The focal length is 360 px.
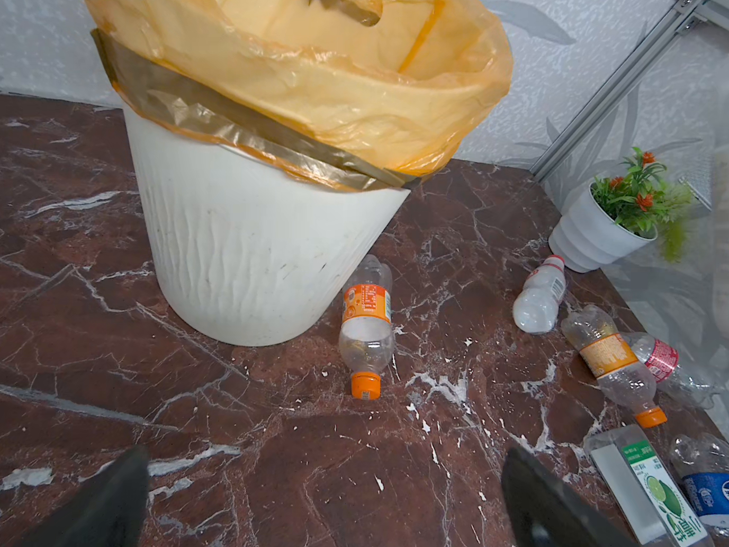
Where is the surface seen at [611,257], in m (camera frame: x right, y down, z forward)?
(0.424, -0.027, 0.675)

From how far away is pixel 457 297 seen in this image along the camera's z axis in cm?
55.5

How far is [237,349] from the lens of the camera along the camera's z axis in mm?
371

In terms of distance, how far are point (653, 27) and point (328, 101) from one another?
0.86 metres

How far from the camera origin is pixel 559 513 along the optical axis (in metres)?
0.08

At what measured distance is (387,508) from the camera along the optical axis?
0.35 meters

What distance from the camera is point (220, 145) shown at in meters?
0.18

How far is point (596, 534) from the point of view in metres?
0.07

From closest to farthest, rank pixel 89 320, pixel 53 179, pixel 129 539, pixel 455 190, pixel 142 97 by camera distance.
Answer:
pixel 129 539 → pixel 142 97 → pixel 89 320 → pixel 53 179 → pixel 455 190

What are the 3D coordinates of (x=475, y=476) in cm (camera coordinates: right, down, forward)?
(11.7, 20.6, 40.8)

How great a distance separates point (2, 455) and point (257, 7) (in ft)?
1.38

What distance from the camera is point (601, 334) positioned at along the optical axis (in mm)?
555

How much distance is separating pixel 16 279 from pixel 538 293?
626mm

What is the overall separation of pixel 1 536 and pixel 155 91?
0.31 m

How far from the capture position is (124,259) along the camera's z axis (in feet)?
1.22

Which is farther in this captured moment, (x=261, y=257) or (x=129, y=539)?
(x=261, y=257)

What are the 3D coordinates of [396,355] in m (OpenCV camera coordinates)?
(0.036, 0.094, 0.452)

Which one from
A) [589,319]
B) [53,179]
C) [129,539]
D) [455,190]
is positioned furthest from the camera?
[455,190]

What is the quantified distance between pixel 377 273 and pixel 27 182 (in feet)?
1.39

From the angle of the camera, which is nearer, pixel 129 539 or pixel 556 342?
pixel 129 539

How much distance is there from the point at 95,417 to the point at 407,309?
369mm

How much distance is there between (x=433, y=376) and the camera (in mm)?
458

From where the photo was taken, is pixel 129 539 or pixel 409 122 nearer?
pixel 129 539
